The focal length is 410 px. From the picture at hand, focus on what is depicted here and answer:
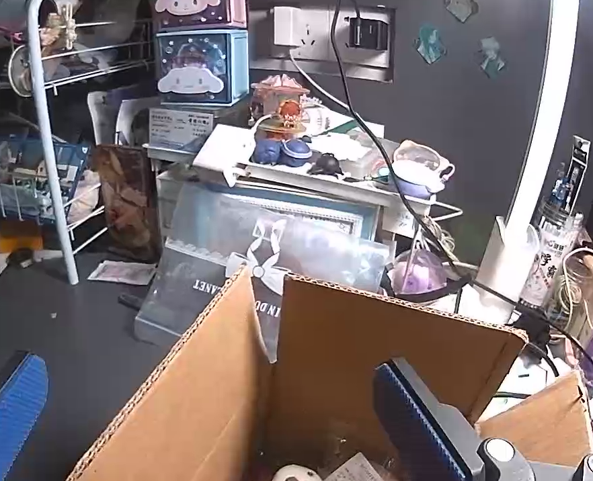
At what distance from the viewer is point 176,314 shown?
41.0cm

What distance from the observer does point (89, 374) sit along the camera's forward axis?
0.353 m

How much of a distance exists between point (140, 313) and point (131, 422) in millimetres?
298

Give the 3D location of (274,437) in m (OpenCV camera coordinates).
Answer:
(-0.011, 0.144, 0.280)

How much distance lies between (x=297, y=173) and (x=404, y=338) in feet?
0.809

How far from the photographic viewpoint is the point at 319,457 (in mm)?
266

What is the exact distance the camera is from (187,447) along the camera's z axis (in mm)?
168

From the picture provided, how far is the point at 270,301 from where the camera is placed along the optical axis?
0.406 metres

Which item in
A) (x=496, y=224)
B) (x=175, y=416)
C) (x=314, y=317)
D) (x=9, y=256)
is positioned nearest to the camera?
(x=175, y=416)

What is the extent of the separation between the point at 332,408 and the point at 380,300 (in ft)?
0.296

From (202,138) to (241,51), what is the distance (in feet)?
0.389

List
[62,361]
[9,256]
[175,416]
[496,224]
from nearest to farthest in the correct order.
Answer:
[175,416] < [62,361] < [496,224] < [9,256]

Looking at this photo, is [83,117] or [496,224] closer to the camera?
[496,224]

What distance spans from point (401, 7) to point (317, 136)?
8.38 inches

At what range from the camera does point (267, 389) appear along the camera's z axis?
257 millimetres

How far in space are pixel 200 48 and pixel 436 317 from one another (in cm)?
37.7

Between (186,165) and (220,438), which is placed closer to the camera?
(220,438)

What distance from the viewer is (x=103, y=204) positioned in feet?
1.706

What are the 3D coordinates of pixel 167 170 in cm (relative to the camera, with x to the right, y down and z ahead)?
(-15.8, -8.7, 49.2)

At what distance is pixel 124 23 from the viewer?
49.2cm

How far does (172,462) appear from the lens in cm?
15.7

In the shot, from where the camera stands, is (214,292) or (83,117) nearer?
(214,292)

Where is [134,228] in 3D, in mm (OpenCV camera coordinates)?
(-216, -16, 525)
